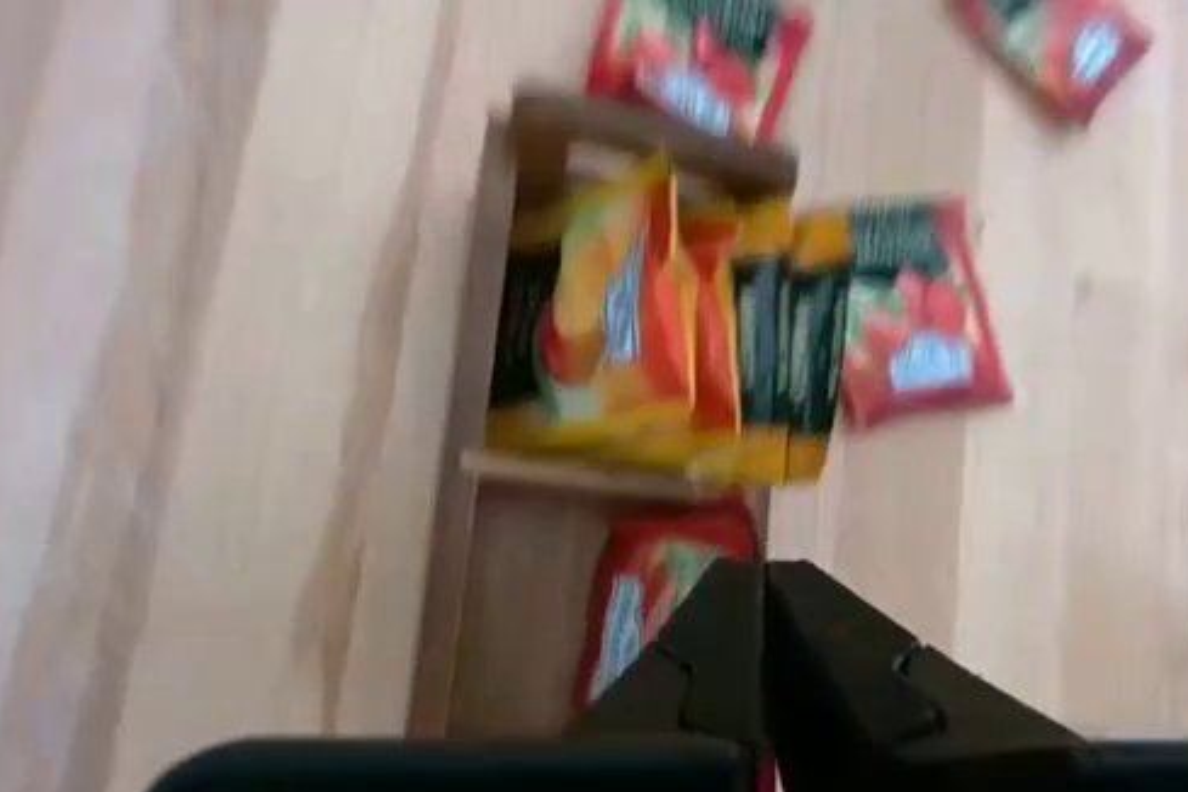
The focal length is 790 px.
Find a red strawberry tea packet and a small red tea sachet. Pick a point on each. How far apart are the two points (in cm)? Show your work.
Red strawberry tea packet: pixel (691, 57), depth ≈ 24.6 cm
Small red tea sachet: pixel (924, 355), depth ≈ 26.3 cm
Offset in the image plane ≈ 12.1 cm
Depth offset = 26.3 − 24.6 = 1.7 cm
Distance = √(offset in the image plane² + depth offset²) = √(12.1² + 1.7²) = 12.2 cm
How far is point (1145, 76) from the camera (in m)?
0.323
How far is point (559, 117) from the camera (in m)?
0.172
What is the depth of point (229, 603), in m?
0.196
